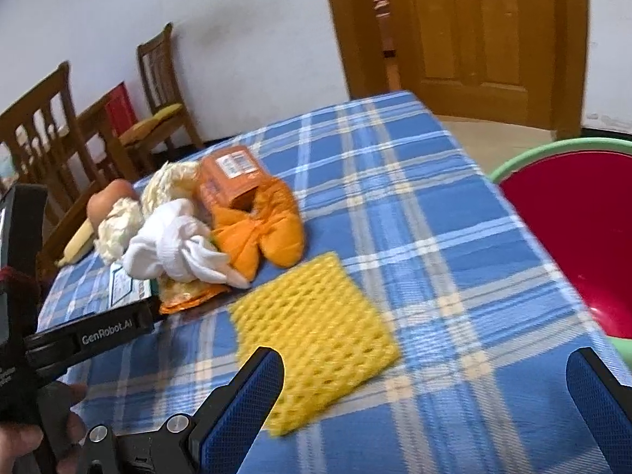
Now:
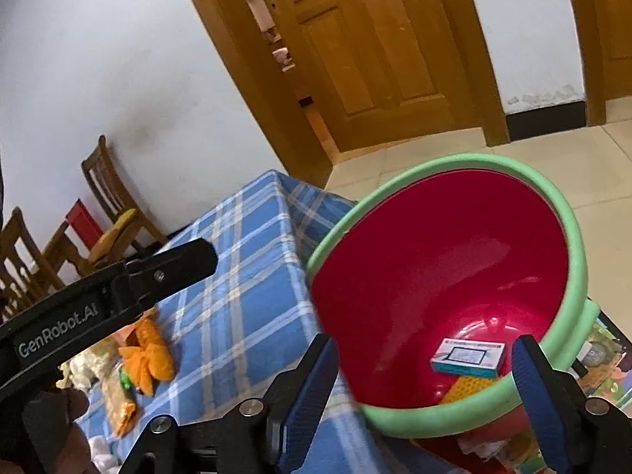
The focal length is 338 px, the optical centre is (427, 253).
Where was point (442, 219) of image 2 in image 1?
[591, 192]
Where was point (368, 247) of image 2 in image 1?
[523, 193]
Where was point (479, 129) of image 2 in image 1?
[549, 132]
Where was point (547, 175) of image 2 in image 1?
hidden
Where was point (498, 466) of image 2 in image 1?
hidden
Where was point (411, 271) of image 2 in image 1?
[540, 232]
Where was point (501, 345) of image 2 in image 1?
hidden
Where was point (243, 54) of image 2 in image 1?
out of view
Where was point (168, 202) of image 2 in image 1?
[218, 109]
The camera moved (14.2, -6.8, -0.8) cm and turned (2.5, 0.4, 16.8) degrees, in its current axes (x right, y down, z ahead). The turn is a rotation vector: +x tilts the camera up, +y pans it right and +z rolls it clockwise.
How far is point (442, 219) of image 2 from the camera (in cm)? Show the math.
Same point in image 1: (591, 192)
Lens distortion: too large to triangulate
Depth ≈ 36.0 cm
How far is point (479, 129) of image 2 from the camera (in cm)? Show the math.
Same point in image 1: (549, 132)
Lens distortion: too large to triangulate
Depth ≈ 147.7 cm
